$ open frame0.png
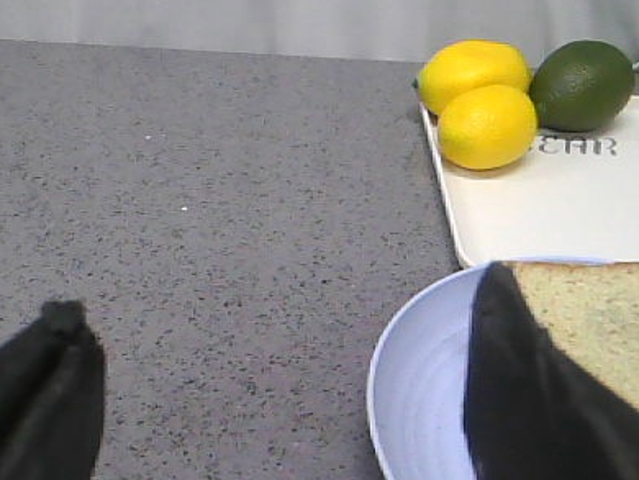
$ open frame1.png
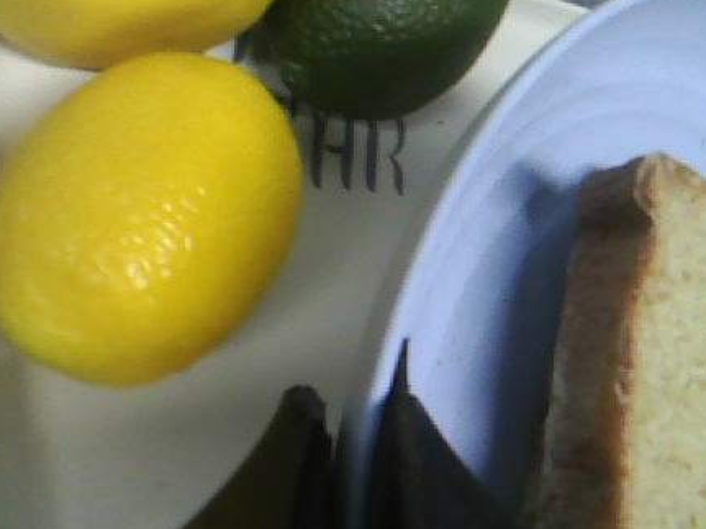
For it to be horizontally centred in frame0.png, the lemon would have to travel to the left.
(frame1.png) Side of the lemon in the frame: left.
